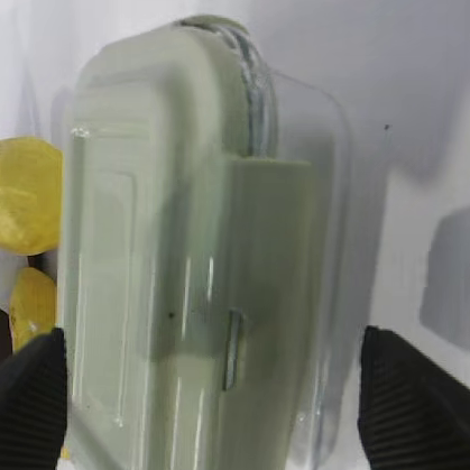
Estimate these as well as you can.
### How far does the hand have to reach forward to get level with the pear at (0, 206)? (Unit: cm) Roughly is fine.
Approximately 21 centimeters

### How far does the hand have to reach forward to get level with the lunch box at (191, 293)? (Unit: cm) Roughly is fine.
Approximately 1 centimeter

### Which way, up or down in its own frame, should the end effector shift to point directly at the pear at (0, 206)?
Down

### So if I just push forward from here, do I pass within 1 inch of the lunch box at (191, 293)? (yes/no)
Yes

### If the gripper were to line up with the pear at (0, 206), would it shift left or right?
Left

